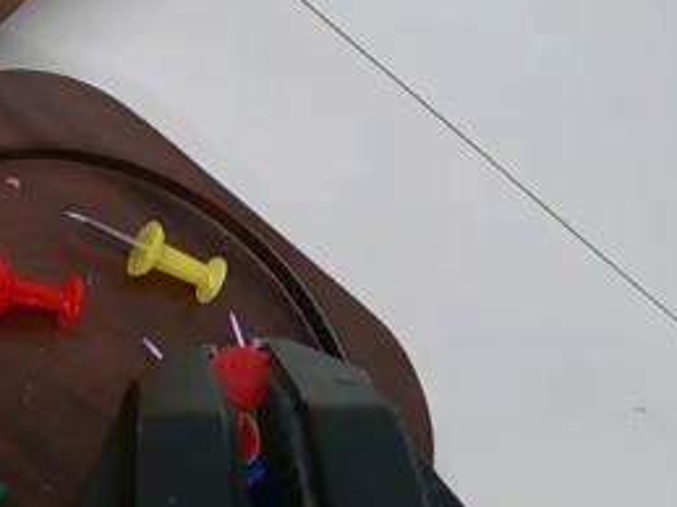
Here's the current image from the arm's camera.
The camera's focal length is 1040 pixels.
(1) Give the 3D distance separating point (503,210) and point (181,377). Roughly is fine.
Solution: 133 millimetres
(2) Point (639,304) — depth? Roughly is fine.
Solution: 221 millimetres
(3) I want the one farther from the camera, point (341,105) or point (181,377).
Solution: Point (341,105)
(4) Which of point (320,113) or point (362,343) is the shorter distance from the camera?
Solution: Point (362,343)
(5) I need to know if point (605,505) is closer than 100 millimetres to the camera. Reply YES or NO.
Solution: NO
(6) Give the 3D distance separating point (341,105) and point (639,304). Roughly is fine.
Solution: 75 millimetres
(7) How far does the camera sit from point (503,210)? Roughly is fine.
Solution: 209 millimetres
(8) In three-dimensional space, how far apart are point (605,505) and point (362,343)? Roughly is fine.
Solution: 62 millimetres
